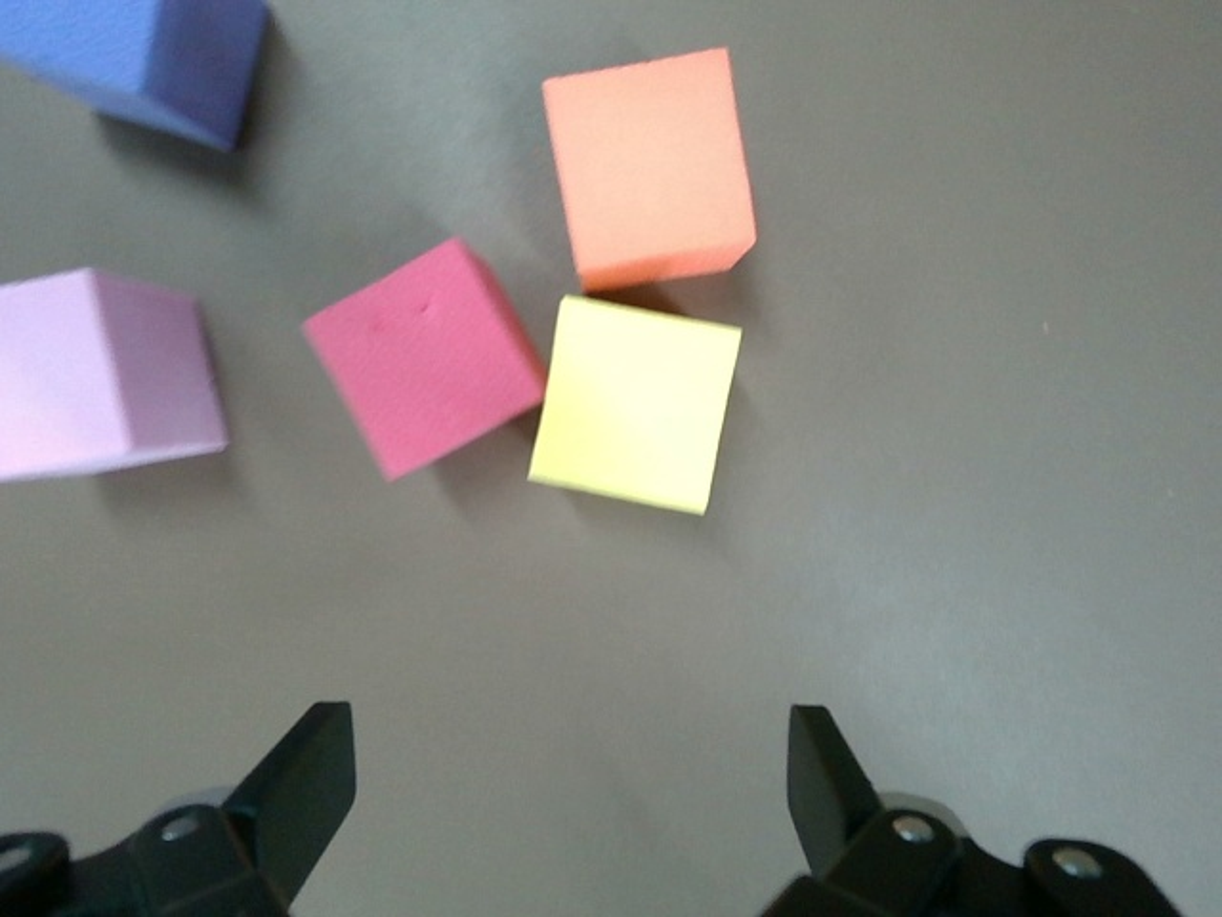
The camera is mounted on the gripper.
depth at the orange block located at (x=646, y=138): 23.8 centimetres
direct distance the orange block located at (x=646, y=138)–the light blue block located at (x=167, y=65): 16.4 centimetres
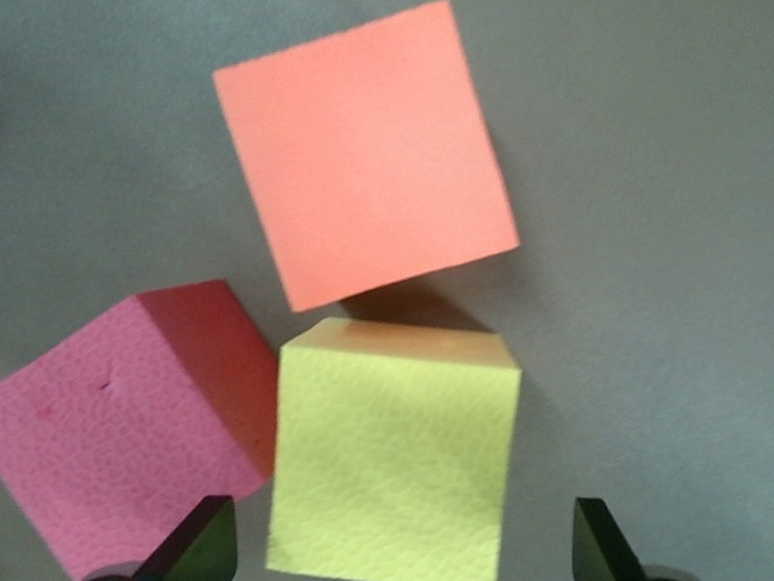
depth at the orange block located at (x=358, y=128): 13.9 centimetres
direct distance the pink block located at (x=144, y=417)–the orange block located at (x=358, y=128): 9.1 centimetres
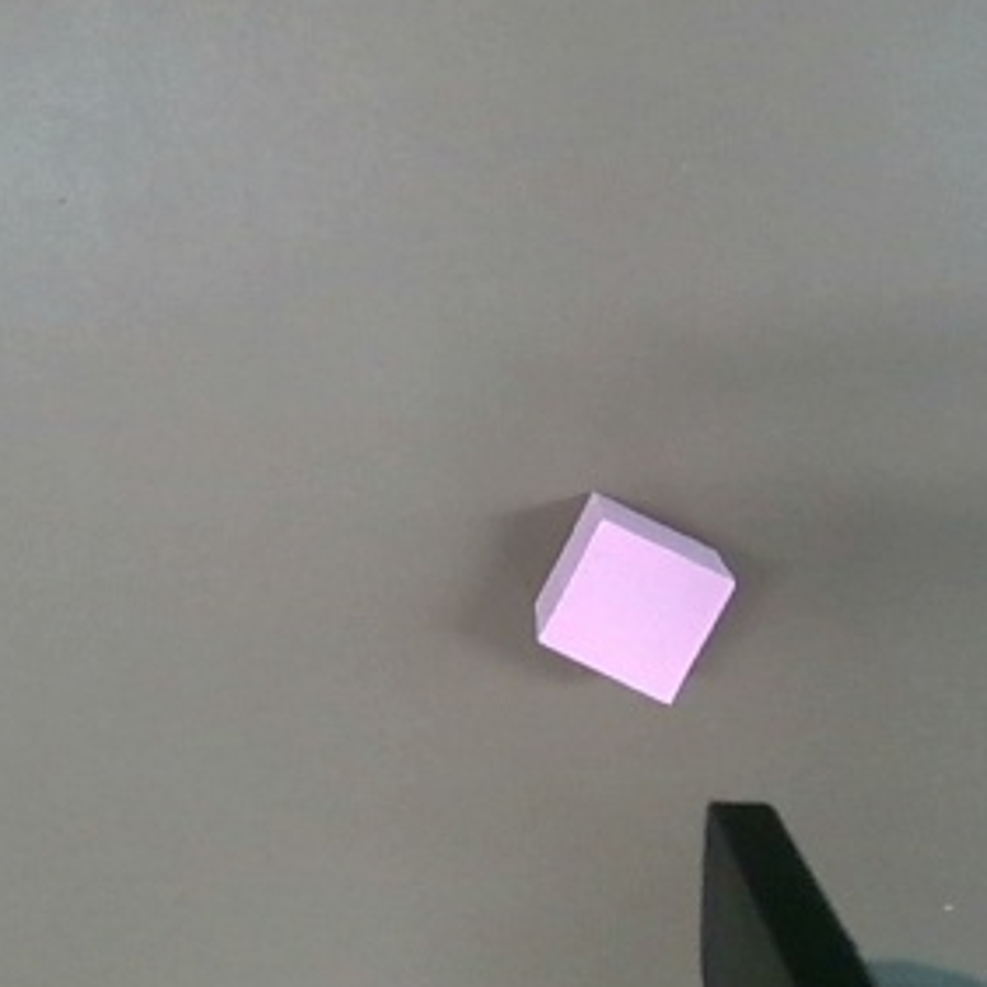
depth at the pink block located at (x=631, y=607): 57.0 centimetres
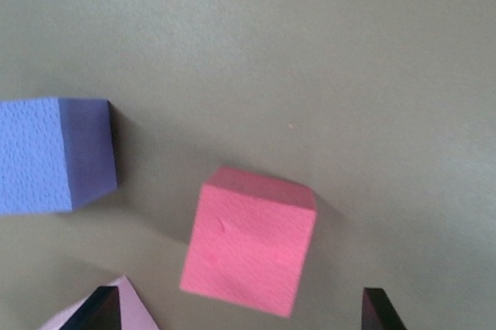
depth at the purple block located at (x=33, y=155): 21.6 centimetres
